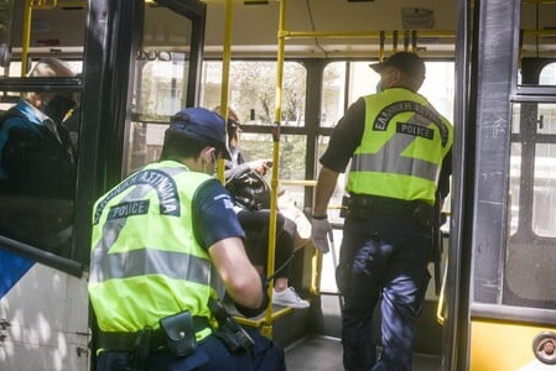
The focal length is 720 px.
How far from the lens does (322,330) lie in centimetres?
579

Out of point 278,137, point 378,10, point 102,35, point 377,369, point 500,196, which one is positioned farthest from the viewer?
point 378,10

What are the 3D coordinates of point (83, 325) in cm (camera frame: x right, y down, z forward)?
(-75, 54, 276)

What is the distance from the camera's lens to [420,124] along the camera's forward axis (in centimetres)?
370

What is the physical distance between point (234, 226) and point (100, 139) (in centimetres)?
75

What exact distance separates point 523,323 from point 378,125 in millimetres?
1727

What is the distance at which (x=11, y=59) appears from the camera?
3.05m

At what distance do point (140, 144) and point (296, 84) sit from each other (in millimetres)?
3045

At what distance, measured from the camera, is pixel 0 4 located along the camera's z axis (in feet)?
10.4

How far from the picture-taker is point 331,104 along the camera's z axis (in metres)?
5.92

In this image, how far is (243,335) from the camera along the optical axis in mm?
2483

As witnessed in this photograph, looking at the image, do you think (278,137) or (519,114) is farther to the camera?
(278,137)

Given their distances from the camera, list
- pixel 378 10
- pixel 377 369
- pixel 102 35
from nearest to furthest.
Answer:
pixel 102 35
pixel 377 369
pixel 378 10

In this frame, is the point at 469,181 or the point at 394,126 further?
the point at 394,126

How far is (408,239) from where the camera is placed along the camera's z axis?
362 centimetres

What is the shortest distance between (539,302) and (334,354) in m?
3.26

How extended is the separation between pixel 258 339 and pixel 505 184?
3.51 feet

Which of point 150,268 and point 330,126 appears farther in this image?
point 330,126

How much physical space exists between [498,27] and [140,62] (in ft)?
5.02

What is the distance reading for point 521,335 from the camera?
2.16 metres

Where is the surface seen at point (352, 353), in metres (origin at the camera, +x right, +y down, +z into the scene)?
(0.40, 0.91, 3.89)

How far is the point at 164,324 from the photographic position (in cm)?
227

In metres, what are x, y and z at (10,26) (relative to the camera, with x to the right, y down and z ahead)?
(-1.17, -0.70, 3.20)
